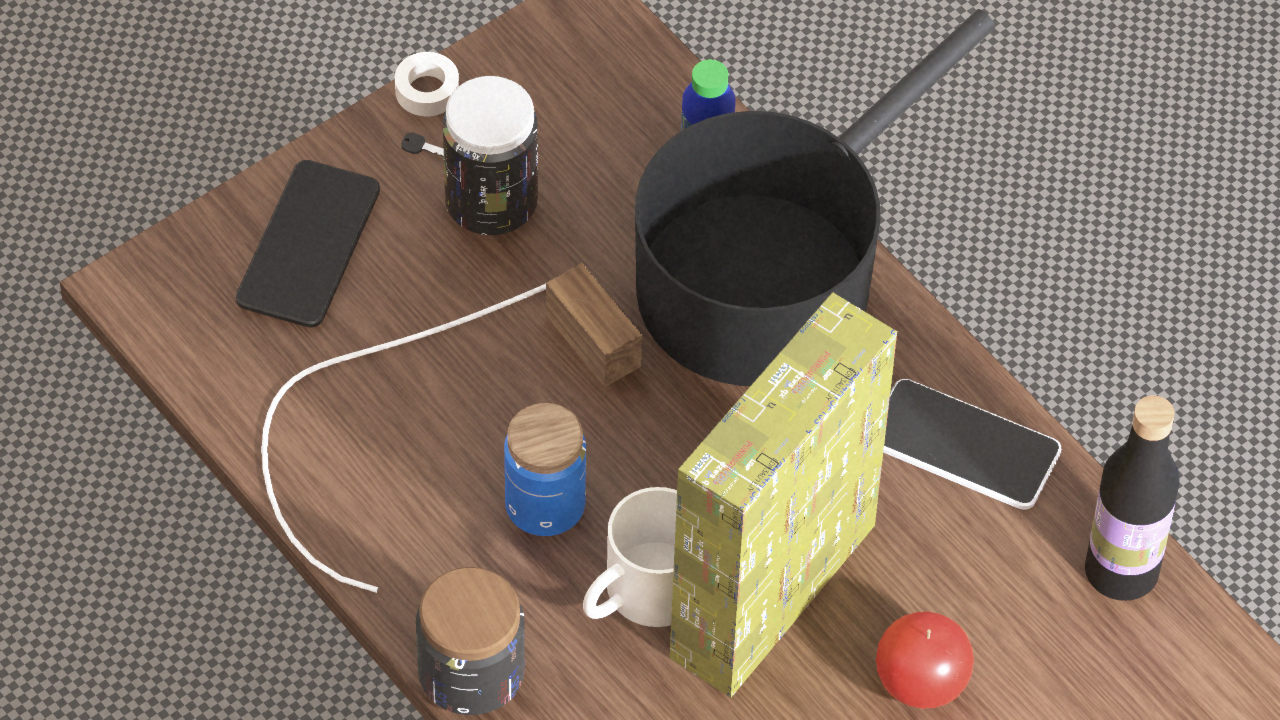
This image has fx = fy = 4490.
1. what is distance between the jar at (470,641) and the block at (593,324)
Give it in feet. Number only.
1.1
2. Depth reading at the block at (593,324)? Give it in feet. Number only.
12.0
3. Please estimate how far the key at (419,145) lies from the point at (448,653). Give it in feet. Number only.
1.8
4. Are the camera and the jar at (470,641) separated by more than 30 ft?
No.
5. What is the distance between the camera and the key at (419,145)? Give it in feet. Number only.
12.5
